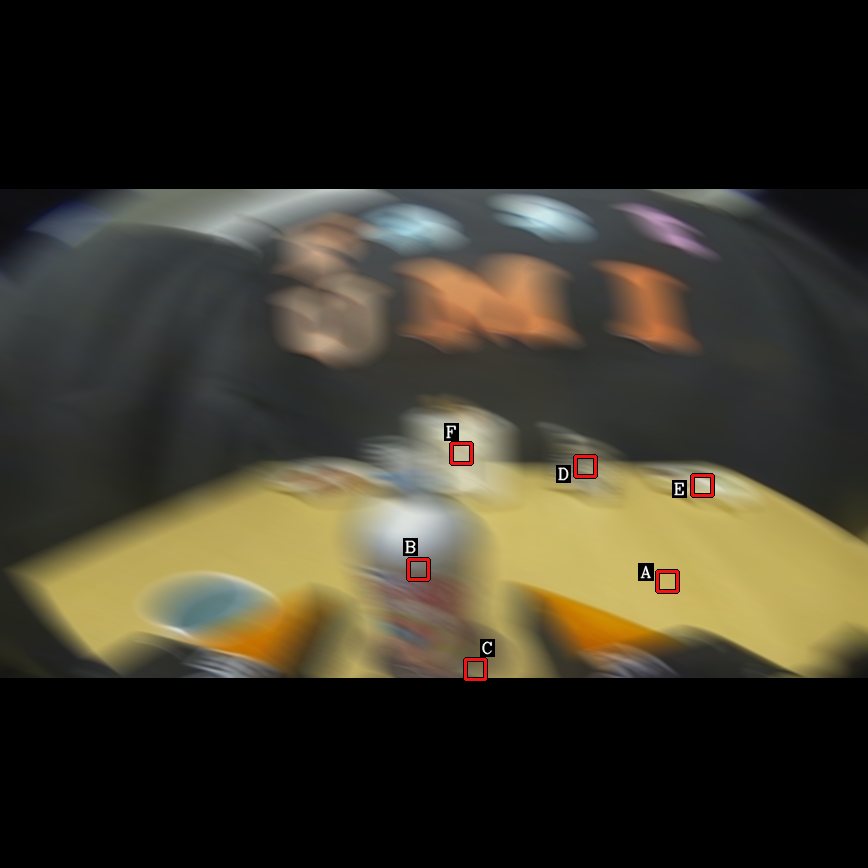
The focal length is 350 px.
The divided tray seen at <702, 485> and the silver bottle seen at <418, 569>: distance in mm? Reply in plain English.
Roughly 638 millimeters.
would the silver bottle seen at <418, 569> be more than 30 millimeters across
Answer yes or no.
yes
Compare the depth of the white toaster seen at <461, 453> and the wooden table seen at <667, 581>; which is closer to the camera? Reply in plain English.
The wooden table.
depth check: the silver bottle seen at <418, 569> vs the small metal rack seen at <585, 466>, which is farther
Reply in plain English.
That's the small metal rack.
